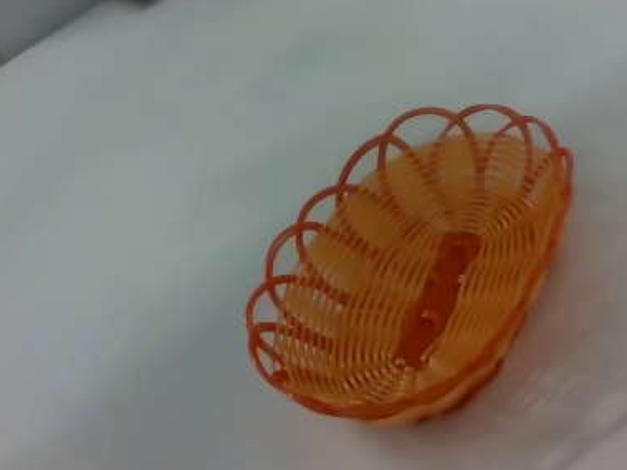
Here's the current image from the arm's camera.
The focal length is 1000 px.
How far would I have to move to get from the surface at x=303, y=333 to the basket at x=419, y=275 in a straight line?
Options: 10 centimetres | 6 centimetres | 4 centimetres
6 centimetres
Which object has the greater depth, the surface at x=114, y=206 or the surface at x=584, y=167?
Options: the surface at x=114, y=206 | the surface at x=584, y=167
the surface at x=114, y=206
I want to know how far the basket at x=419, y=275 is from the camera.
Options: 28 centimetres | 46 centimetres | 10 centimetres | 17 centimetres
46 centimetres
The surface at x=80, y=235 is how far from the camera?
Options: 28 centimetres | 13 centimetres | 6 centimetres | 62 centimetres
62 centimetres
So how far away from us is the surface at x=376, y=268 in this picture?
Options: 82 centimetres | 141 centimetres | 28 centimetres | 47 centimetres
47 centimetres
Guess how far the surface at x=134, y=71 is from the lens.
Options: 161 centimetres | 76 centimetres
76 centimetres
If you measured straight from the surface at x=134, y=71 to the surface at x=584, y=167 with a ruler, what would you get?
Options: 21 centimetres | 73 centimetres | 39 centimetres | 136 centimetres
39 centimetres
Estimate depth: the surface at x=417, y=353.
Options: 43 centimetres | 156 centimetres | 82 centimetres | 295 centimetres
43 centimetres
